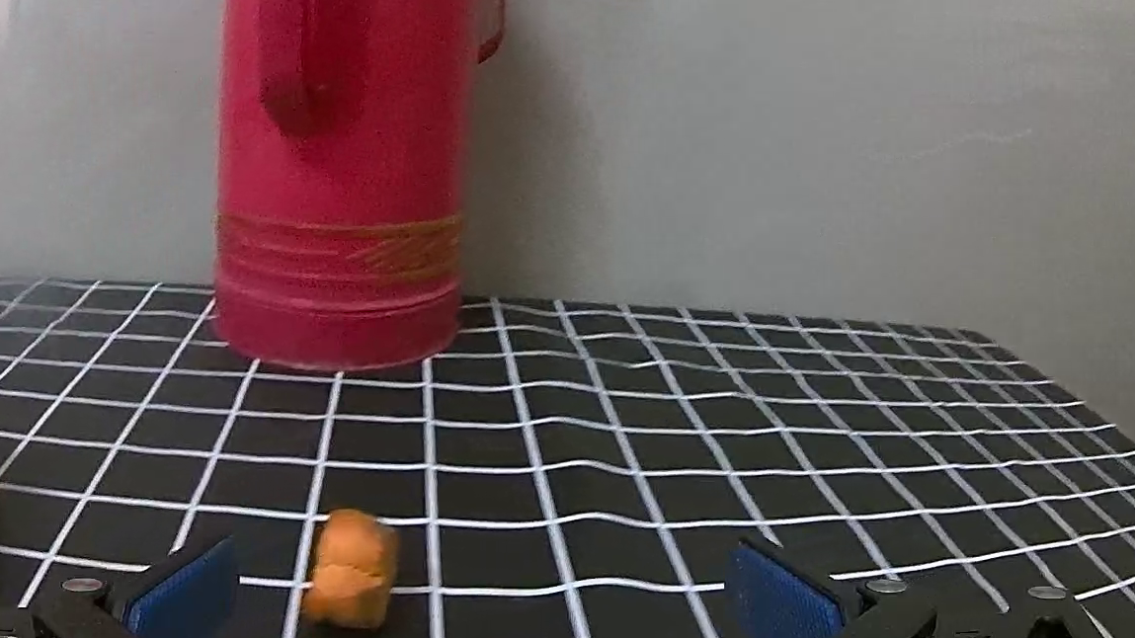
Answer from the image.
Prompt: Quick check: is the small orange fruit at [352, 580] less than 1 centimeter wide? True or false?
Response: false

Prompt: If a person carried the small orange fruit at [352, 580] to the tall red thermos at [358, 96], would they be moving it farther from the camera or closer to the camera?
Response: farther

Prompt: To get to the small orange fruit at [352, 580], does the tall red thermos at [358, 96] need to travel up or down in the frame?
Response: down

